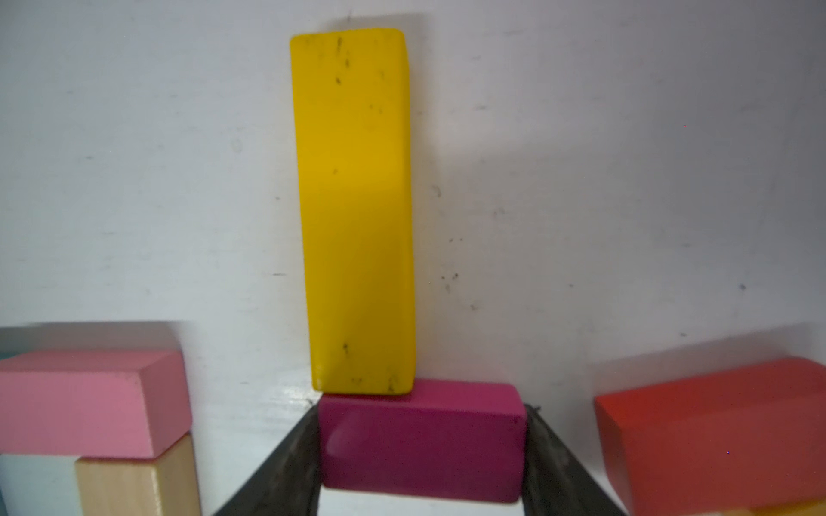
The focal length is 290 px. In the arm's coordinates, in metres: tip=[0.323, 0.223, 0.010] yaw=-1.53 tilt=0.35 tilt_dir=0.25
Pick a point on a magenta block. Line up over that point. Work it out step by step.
Magenta block: at (422, 440)
Where the gripper would land: (428, 424)
Offset right in the picture ≈ -0.001 m
Offset up in the picture ≈ 0.004 m
Picture right, in the arm's axes = (cos(yaw), sin(yaw)) = (cos(-1.53), sin(-1.53)) = (0.041, -0.999)
Picture up, in the arm's axes = (-sin(yaw), cos(yaw)) = (0.999, 0.041)
Move = offset right × picture right + offset up × picture up = -0.001 × (0.041, -0.999) + 0.004 × (0.999, 0.041) = (0.004, 0.001) m
Goal = tip + move = (0.323, 0.223) + (0.004, 0.001) = (0.327, 0.224) m
Length of the move = √(0.004² + 0.001²) = 0.004 m
Lined up to begin with (within 0.02 m)? 0.004 < 0.02, so yes
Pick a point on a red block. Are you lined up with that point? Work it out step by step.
Red block: at (715, 429)
Where the gripper would land: (428, 424)
Offset right in the picture ≈ 0.077 m
Offset up in the picture ≈ 0.010 m
Picture right, in the arm's axes = (cos(yaw), sin(yaw)) = (cos(-1.53), sin(-1.53)) = (0.041, -0.999)
Picture up, in the arm's axes = (-sin(yaw), cos(yaw)) = (0.999, 0.041)
Move = offset right × picture right + offset up × picture up = 0.077 × (0.041, -0.999) + 0.010 × (0.999, 0.041) = (0.013, -0.077) m
Goal = tip + move = (0.323, 0.223) + (0.013, -0.077) = (0.336, 0.146) m
Length of the move = √(0.013² + (-0.077)²) = 0.078 m
Lined up (within 0.02 m)? 0.078 ≥ 0.02, so no
